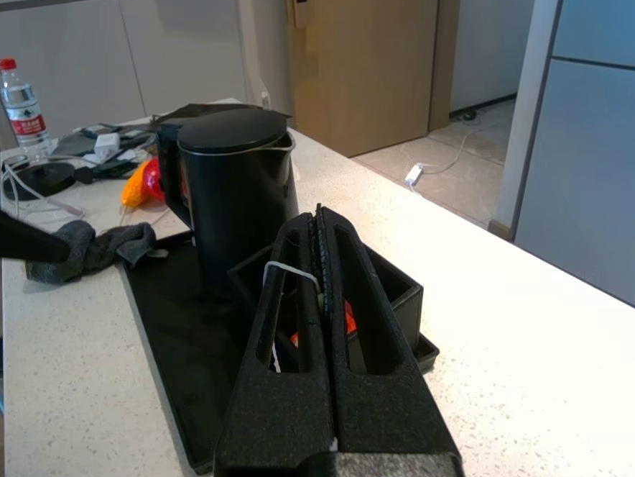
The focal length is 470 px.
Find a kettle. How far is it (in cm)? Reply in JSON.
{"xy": [223, 150], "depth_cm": 44.9}
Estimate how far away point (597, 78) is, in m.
1.298
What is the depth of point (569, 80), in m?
1.369
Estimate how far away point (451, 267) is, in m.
0.552
